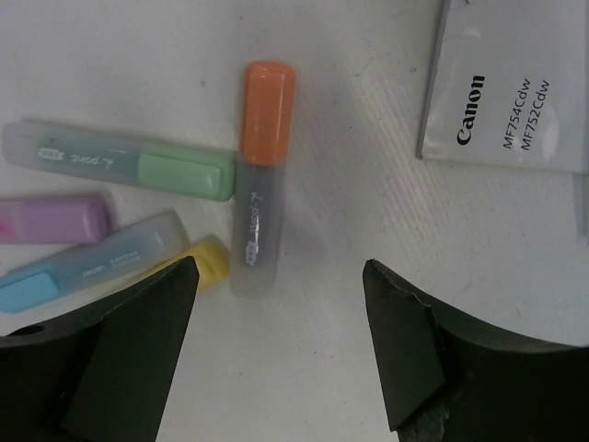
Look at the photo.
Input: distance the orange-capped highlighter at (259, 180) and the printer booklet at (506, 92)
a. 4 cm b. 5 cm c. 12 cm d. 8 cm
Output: c
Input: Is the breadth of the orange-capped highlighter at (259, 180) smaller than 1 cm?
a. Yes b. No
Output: b
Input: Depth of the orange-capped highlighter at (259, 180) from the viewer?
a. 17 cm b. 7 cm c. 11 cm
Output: a
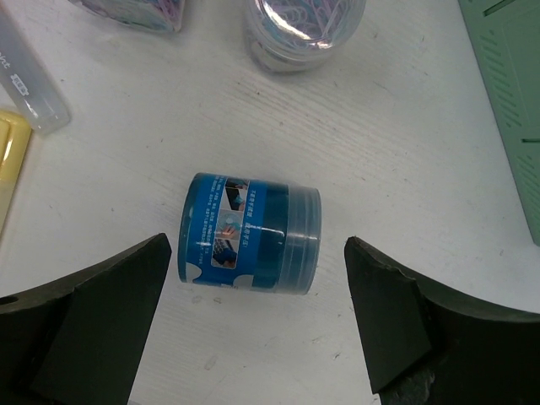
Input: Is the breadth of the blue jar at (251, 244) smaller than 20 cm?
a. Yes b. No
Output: a
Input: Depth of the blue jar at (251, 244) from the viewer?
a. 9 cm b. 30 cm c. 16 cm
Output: c
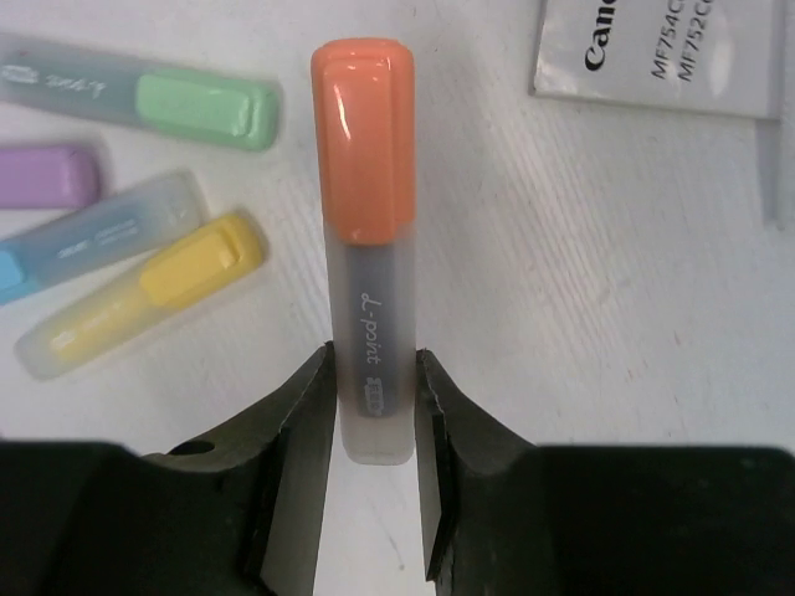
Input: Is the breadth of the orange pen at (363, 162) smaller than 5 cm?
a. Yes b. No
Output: a
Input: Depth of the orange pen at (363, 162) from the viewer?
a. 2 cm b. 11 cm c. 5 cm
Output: b
